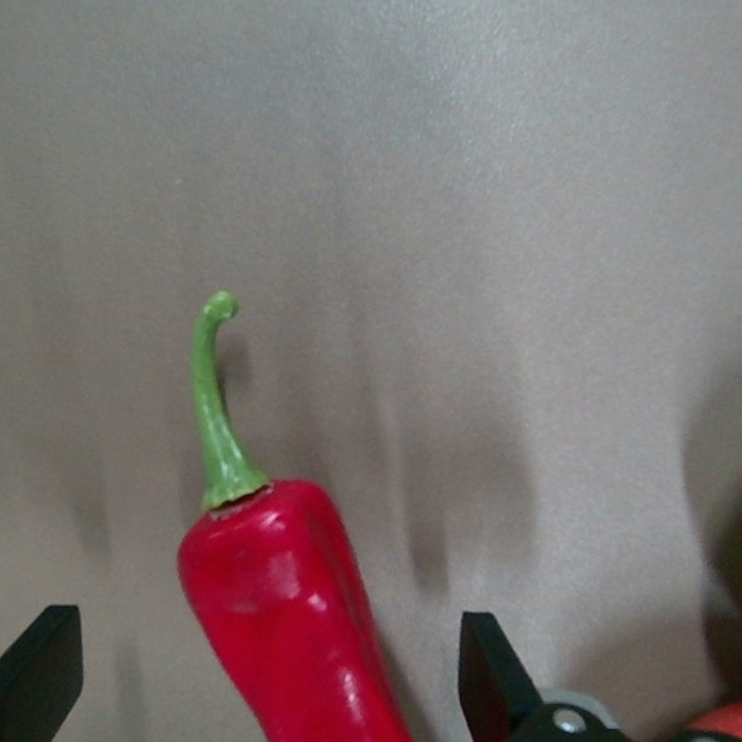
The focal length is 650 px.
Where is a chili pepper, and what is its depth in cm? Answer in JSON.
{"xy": [283, 639], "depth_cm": 13.9}
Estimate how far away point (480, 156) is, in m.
0.160
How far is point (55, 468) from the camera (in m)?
0.181
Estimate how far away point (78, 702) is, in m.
0.186
